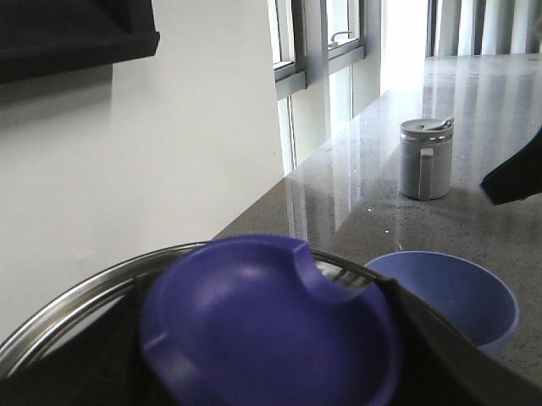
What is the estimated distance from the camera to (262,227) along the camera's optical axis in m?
0.679

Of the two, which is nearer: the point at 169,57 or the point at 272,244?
the point at 272,244

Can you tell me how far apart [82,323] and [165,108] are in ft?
1.312

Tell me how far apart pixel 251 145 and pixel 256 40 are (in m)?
0.178

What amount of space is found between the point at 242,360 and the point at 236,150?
615 mm

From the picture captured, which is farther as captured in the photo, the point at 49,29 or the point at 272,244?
the point at 49,29

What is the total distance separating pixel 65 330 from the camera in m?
0.163

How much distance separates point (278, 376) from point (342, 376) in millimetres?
13

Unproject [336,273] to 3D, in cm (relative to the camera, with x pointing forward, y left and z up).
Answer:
(18.9, -3.0, -4.0)

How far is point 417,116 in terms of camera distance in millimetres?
1187

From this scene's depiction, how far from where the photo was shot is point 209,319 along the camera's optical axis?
91mm

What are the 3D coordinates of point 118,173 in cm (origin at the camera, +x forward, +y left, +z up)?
(47.5, 17.3, 1.4)

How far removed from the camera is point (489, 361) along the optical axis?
2.70 inches

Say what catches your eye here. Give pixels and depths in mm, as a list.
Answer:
- purple-blue lid knob (267, 326): 91 mm

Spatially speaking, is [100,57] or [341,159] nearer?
[100,57]

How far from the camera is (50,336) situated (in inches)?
6.28

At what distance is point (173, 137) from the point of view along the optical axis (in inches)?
21.63

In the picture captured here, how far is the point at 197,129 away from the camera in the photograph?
1.949 ft
